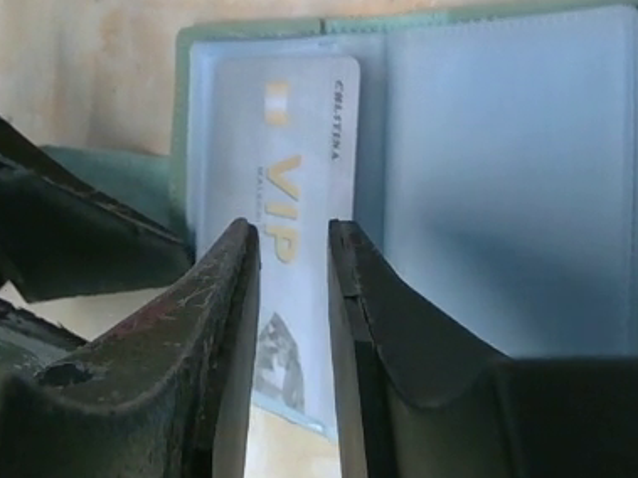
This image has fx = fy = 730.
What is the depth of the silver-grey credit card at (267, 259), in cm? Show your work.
True size: about 8.7 cm
Edges: (260, 400), (279, 58)
Size in pixels = sqrt((279 - 260)^2 + (400 - 58)^2) = 343 px
Distance from the camera = focal length * true size / size in pixels = 730 * 8.7 / 343 = 18.5 cm
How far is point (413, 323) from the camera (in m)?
0.090
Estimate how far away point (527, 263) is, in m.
0.135
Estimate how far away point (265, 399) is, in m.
0.185
